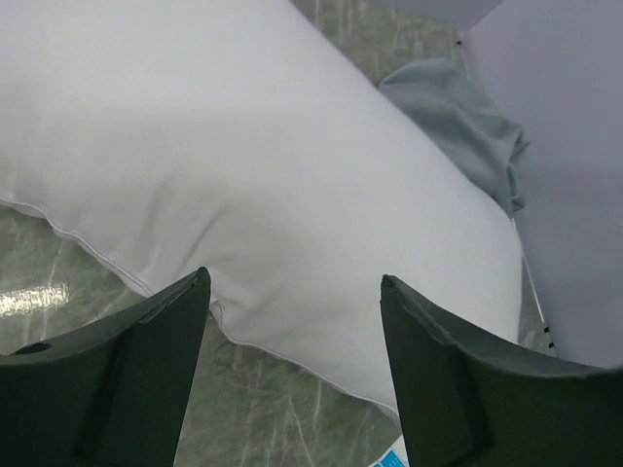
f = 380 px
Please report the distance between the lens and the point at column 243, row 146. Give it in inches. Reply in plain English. About 9.7 in from the camera.
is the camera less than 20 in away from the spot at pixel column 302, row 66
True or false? True.
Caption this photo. Black gripper fingers hover over a large pale cloth on a grey-green marbled surface.
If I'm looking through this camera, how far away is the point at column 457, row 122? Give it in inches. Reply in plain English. Roughly 17.8 in.
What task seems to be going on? The gripper seems to be handling fabric, perhaps about to grasp or fold the large pale cloth.
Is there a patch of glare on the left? Yes, a bright reflection shows on the surface at the left.
